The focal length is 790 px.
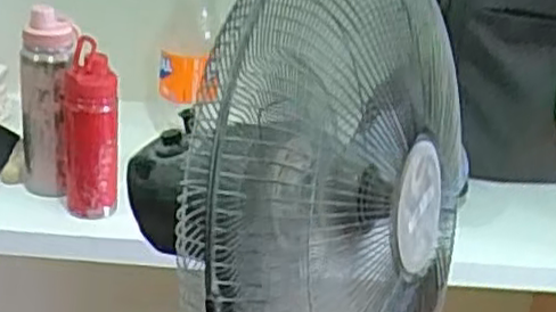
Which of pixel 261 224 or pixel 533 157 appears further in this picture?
pixel 533 157

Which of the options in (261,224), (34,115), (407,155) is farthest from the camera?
(34,115)

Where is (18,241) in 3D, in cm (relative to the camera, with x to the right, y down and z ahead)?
(-35.0, 11.6, 103.4)

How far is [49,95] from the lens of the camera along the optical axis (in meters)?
1.03

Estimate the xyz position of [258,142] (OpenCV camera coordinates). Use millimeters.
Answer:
(-20, -12, 739)

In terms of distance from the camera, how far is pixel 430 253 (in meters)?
0.67

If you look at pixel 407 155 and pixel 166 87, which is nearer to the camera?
pixel 407 155

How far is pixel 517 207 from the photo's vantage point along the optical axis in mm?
1290

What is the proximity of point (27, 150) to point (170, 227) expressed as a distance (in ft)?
1.40

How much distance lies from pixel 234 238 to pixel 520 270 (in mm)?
582

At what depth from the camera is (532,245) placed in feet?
3.94

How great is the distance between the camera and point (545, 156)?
143.9 cm

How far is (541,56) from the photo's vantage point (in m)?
1.36

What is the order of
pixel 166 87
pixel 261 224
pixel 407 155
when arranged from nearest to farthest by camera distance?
pixel 407 155 < pixel 261 224 < pixel 166 87

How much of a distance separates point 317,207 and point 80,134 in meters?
0.47

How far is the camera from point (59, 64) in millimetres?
1030

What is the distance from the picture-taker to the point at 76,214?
107.5cm

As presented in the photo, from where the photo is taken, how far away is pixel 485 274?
1133 mm

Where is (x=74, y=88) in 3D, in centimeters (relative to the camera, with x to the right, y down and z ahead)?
(-26.3, -8.7, 100.2)

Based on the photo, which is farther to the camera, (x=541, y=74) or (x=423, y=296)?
(x=541, y=74)

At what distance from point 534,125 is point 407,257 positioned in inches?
34.02

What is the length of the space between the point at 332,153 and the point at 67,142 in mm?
471

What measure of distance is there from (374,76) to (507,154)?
2.626 feet
